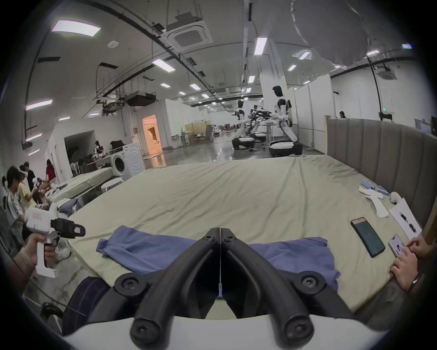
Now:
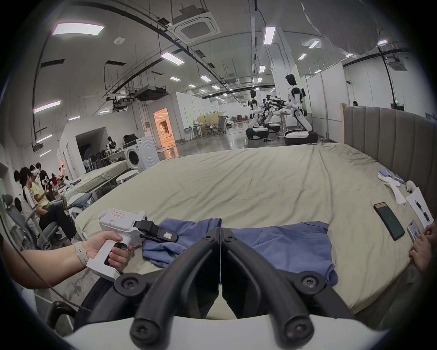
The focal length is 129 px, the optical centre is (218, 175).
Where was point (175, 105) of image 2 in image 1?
[164, 112]
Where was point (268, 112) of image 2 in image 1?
[255, 122]
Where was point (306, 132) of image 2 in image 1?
[291, 143]
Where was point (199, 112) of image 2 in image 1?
[188, 120]
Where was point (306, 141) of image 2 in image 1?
[290, 151]
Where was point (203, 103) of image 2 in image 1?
[192, 111]
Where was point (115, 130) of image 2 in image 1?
[104, 134]
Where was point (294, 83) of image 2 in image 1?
[281, 95]
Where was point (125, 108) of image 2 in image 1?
[115, 112]
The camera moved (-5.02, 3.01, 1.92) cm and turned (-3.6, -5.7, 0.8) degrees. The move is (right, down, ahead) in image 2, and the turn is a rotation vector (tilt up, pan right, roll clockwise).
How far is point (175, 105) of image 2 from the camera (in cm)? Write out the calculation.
Match in image 1: (164, 112)
Lens distortion: too large to triangulate
Depth ≈ 652.7 cm
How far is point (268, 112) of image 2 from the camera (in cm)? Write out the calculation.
Match in image 1: (255, 122)
Lens distortion: too large to triangulate
Depth ≈ 450.0 cm
